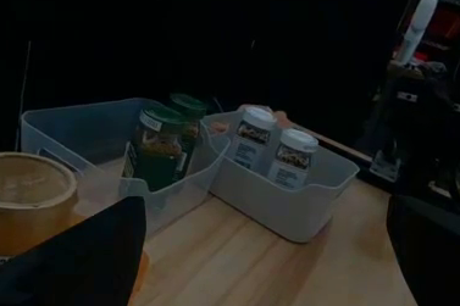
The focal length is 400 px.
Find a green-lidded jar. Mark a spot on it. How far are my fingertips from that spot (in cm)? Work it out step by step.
Where the fingertips would meet: at (270, 215), depth ~ 11.0 cm
Green-lidded jar: at (186, 105), depth ~ 41.2 cm
Ahead = object depth - fingertip depth = 41.2 - 11.0 = 30.2 cm
Right of the fingertips ~ -5.9 cm
Down from the fingertips ~ -6.2 cm
Distance = sqrt(ahead**2 + right**2 + down**2) = sqrt(30.2**2 + (-5.9)**2 + (-6.2)**2) = 31.4 cm
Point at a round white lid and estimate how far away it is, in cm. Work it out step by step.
Location: (297, 138)
Opposite edges: (282, 134), (317, 146)
Size in pixels = sqrt((317 - 282)**2 + (146 - 134)**2) = 37 px
Physical size ~ 4.3 cm
Depth = focal length * physical size / size in pixels = 400 * 4.3 / 37 = 46.5 cm
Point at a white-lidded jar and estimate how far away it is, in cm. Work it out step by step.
Location: (288, 172)
Opposite edges: (283, 187), (302, 132)
Size in pixels = sqrt((302 - 283)**2 + (187 - 132)**2) = 58 px
Physical size ~ 6.7 cm
Depth = focal length * physical size / size in pixels = 400 * 6.7 / 58 = 46.2 cm
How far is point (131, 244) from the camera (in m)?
0.09
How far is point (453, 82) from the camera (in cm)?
54.3
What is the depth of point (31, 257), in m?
0.07
